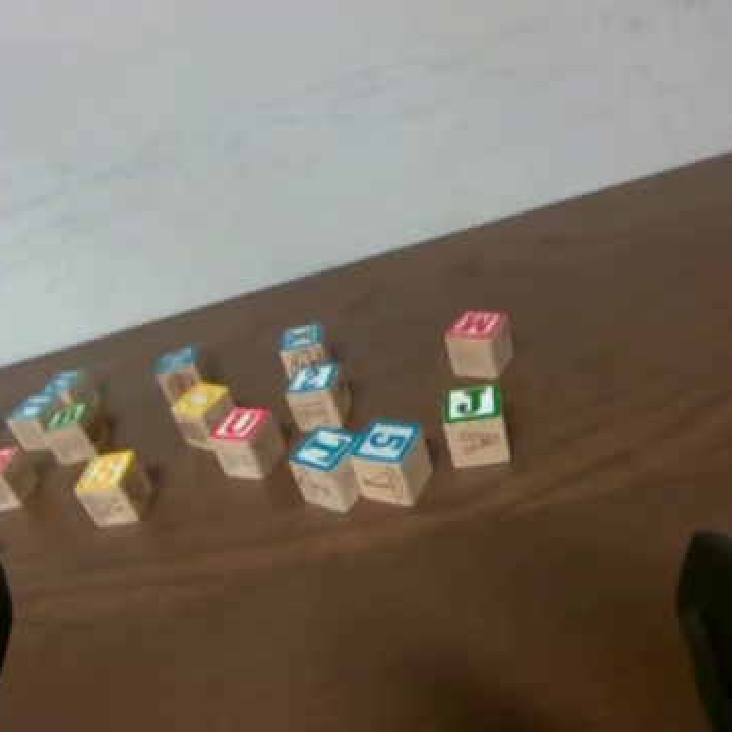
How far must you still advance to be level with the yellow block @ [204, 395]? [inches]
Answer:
About 12.2 in.
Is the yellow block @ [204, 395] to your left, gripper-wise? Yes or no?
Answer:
Yes.
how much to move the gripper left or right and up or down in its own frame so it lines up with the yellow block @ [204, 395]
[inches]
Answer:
3.3 in left; 5.0 in down.
